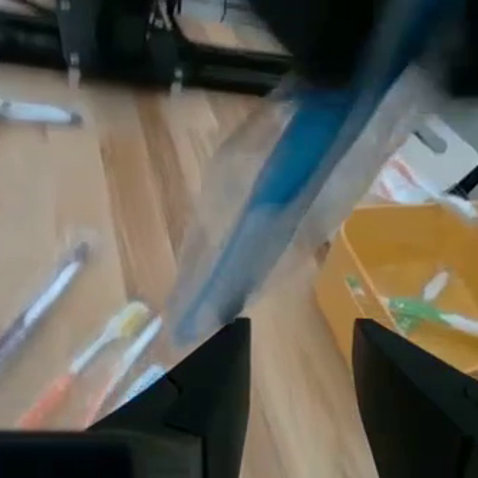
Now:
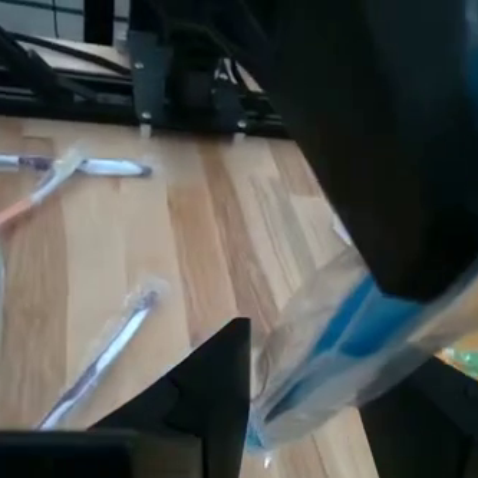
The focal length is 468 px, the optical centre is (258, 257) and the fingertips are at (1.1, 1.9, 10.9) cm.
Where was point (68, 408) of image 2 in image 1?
out of view
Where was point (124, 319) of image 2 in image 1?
[54, 272]
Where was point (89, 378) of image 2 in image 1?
[16, 331]
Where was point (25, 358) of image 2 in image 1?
out of view
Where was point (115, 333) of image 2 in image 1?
[45, 286]
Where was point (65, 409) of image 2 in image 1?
out of view
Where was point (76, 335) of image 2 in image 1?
[1, 288]
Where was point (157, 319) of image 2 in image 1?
[89, 271]
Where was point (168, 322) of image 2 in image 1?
[102, 274]
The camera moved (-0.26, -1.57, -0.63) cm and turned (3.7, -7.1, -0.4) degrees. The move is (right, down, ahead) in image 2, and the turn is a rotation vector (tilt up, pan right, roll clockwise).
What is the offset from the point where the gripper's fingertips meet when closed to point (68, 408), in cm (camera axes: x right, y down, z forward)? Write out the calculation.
In image 1: out of view, so can't triangulate
Estimated depth ~ 28.7 cm
Right of the camera ~ -11.8 cm
Down from the camera ~ 9.3 cm
Offset = (right, down, depth) - fingertips = (-11.8, 9.3, 28.7) - (1.1, 1.9, 10.9) = (-12.9, 7.4, 17.8) cm
Between the fingers? no
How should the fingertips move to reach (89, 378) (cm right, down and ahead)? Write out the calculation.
In image 1: (16, 331)
Lens distortion: small
Without the rotation = (16, 331) rotated by (-3.7, 7.1, 0.4) degrees = (82, 356)
Shift in y = 356 - 378 = -22 px
Pixels from centre = 356 - 257 = 99 px
Depth = (focal length * move down - pixels from centre * move ahead) / shift = (468 * (-1.57) - 99 * (-0.63)) / (-22) = (-734.76 - (-62.37)) / (-22) = -672.39 / (-22) = 30.6 cm
Right of the camera = (x - centre x) * depth / focal length = (89 - 258) * 30.6 / 468 = -11.1 cm
Down from the camera = (y - centre y) * depth / focal length = (378 - 257) * 30.6 / 468 = 7.9 cm
Offset = (right, down, depth) - fingertips = (-11.1, 7.9, 30.6) - (1.1, 1.9, 10.9) = (-12.2, 6.0, 19.7) cm
Between the fingers? no
